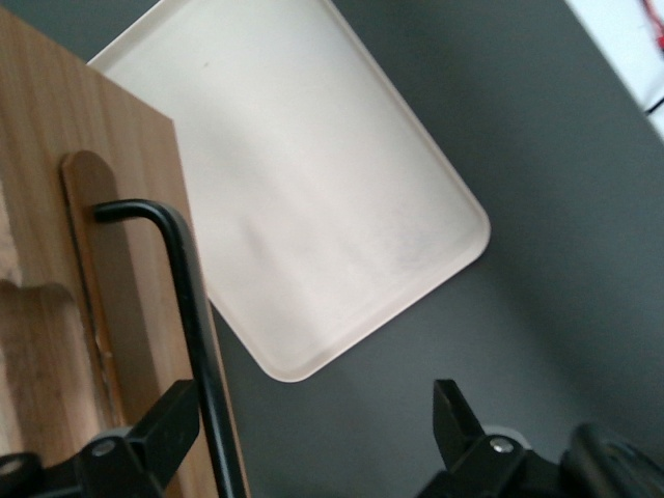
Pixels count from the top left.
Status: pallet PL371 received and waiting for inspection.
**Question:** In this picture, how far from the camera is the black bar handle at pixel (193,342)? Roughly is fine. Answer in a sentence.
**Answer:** That's 16 cm.

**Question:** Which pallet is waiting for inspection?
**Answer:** PL371

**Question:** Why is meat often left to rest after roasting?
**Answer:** Resting helps the meat keep more of its juices when it is cut.

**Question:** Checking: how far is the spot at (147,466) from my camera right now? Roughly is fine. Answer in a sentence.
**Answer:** The spot at (147,466) sits about 10 cm away.

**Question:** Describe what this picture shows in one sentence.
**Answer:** A wooden object with a black bar handle stands beside a pale rectangular tray on a dark grey surface, with black gripper jaws at the bottom edge.

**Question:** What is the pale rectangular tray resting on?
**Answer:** The tray is on a dark grey surface.

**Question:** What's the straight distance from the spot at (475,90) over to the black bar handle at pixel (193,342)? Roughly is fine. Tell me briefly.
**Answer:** About 35 cm apart.

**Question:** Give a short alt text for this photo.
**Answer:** Pale tray beside a wooden object with a handle

